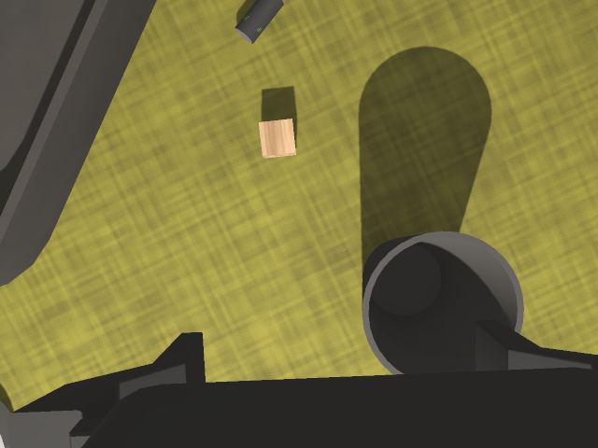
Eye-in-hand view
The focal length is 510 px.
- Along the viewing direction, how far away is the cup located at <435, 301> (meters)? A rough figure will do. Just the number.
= 0.32
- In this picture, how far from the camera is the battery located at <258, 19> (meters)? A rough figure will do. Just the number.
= 0.30
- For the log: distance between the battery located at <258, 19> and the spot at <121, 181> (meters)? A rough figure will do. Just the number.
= 0.13
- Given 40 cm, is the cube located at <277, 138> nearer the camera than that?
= yes
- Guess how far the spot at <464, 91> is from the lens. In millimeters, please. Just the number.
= 320
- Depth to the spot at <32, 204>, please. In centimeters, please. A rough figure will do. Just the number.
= 28
